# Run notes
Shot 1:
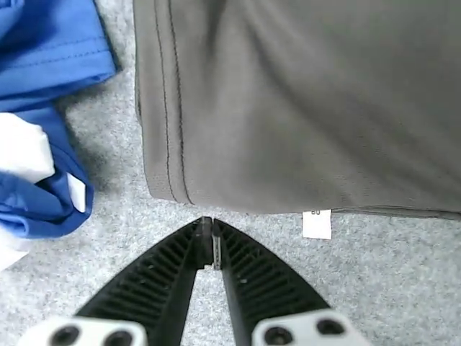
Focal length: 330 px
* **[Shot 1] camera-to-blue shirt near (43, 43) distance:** 14.4 centimetres
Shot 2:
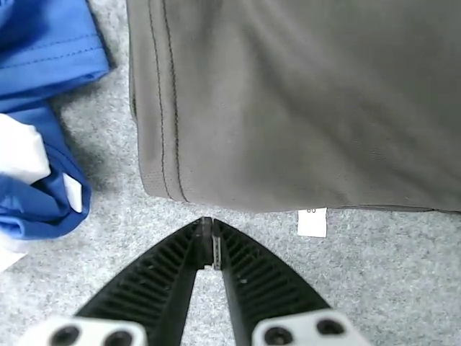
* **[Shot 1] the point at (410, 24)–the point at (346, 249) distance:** 11.9 centimetres
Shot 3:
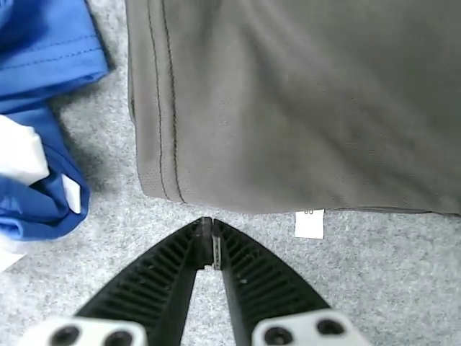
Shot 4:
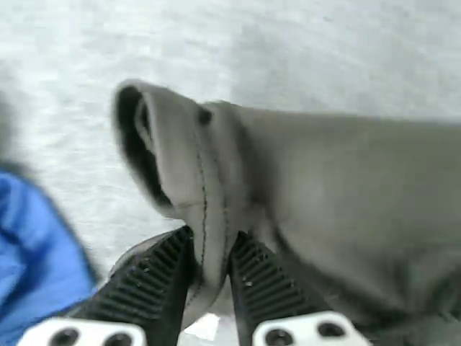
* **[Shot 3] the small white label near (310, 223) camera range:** 18.2 centimetres
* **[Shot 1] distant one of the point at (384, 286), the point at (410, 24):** The point at (384, 286)
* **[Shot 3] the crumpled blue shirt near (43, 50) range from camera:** 14.4 centimetres
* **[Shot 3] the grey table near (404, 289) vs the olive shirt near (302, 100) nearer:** The olive shirt
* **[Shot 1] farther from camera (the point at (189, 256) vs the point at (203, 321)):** The point at (203, 321)
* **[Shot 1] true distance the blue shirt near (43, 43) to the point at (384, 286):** 22.0 centimetres
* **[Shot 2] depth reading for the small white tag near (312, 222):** 18.2 centimetres
